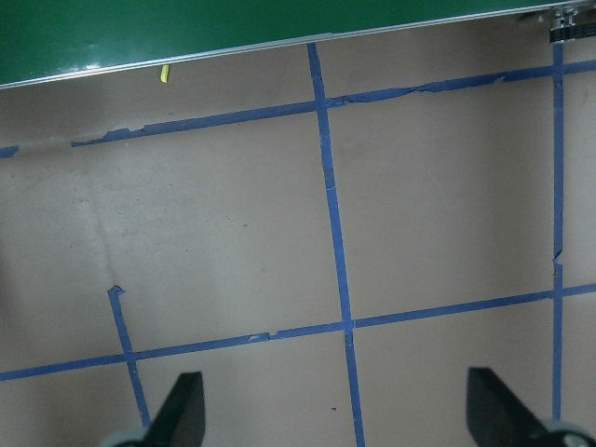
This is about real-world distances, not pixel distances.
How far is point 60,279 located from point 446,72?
457 millimetres

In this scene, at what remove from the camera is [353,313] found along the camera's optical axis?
48.6 centimetres

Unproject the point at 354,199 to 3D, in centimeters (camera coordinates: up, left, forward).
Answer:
(2.5, -5.6, 45.5)

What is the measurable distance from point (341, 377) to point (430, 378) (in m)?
0.11

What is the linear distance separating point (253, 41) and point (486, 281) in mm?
353

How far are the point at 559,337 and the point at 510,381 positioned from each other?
0.251ft

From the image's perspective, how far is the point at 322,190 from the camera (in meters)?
0.45

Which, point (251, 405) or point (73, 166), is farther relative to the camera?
point (251, 405)

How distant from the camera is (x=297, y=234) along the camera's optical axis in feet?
1.51

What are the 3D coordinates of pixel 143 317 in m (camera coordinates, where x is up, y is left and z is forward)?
(-0.104, 0.175, 0.477)

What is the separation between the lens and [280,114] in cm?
43.2

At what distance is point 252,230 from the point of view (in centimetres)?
45.8

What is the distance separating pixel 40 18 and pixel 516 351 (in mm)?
580

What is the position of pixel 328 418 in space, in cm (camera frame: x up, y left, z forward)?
(-23.5, -3.2, 51.8)

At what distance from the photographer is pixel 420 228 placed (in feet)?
1.53

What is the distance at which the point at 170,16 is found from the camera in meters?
0.34

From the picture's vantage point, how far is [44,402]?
49.8cm

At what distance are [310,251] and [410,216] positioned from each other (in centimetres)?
11.3

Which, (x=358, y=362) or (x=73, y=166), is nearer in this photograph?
(x=73, y=166)

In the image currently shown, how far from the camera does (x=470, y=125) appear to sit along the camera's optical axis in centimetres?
44.1
